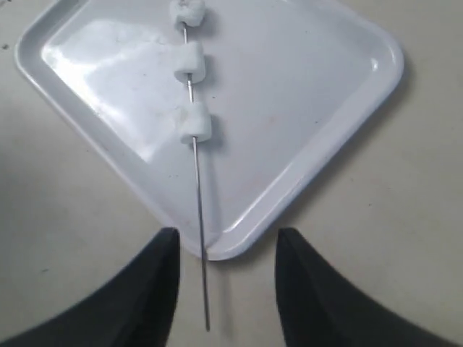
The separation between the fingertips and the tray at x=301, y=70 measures 17.0 centimetres.
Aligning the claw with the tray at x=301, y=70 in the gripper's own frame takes 5.2 centimetres right and 4.2 centimetres up.
